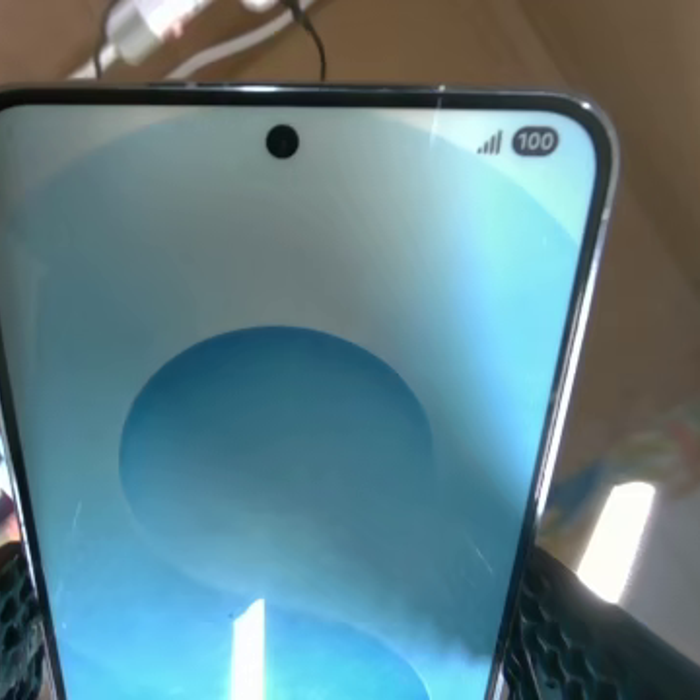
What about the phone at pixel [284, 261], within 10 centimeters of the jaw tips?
Yes
